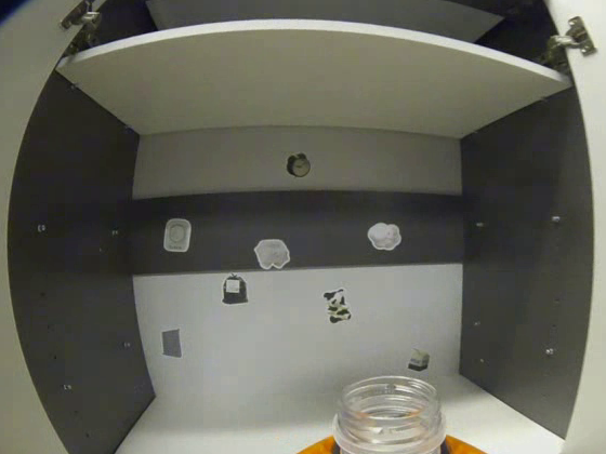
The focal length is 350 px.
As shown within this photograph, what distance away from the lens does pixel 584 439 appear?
16.3cm

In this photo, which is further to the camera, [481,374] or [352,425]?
[481,374]

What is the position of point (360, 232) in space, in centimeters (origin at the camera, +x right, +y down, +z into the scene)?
(7.8, 0.9, 46.4)

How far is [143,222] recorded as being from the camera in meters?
0.46

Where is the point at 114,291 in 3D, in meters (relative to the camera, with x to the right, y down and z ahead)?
(-0.239, 0.074, 0.379)

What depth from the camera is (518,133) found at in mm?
335

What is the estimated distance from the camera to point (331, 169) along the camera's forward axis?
1.546 feet

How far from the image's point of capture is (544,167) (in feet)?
0.95

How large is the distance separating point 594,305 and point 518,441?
18.2 centimetres

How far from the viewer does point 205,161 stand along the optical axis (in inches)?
18.42

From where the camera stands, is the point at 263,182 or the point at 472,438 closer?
the point at 472,438

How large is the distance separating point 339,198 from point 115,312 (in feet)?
1.10

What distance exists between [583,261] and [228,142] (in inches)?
17.93

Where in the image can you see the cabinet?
(307, 76)

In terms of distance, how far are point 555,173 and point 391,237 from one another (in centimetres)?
24.2

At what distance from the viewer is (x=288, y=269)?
456mm

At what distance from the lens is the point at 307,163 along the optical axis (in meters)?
0.47

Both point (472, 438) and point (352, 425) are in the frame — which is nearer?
point (352, 425)
